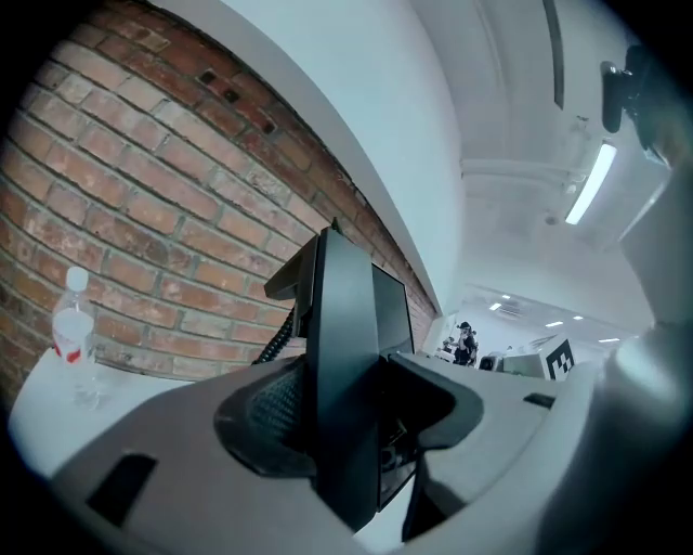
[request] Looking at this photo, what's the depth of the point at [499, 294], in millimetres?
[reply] Roughly 2290 millimetres.
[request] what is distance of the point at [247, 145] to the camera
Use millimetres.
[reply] Roughly 272 millimetres.
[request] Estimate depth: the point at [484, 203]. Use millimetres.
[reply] Roughly 1974 millimetres.
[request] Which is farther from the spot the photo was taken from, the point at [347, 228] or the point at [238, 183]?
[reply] The point at [347, 228].
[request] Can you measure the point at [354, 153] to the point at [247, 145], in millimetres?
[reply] Roughly 258 millimetres.
